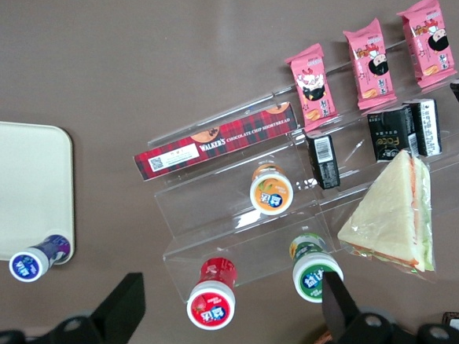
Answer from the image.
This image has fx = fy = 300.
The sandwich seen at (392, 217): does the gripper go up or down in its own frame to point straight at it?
down
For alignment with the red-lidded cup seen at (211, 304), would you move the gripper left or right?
left
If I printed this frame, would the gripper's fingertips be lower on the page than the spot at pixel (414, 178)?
yes
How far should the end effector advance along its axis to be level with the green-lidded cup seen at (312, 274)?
17.2 centimeters
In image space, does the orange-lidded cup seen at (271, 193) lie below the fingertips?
no
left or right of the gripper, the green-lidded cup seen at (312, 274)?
right
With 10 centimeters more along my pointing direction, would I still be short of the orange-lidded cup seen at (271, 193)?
yes
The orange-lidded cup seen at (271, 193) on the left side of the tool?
no
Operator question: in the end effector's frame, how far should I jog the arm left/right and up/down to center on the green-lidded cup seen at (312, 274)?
right: 7.3 centimeters, down: 8.5 centimeters
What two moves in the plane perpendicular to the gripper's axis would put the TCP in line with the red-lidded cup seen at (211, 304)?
left: 4.1 centimeters, down: 12.3 centimeters
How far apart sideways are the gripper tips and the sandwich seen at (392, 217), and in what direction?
right: 16.3 centimeters
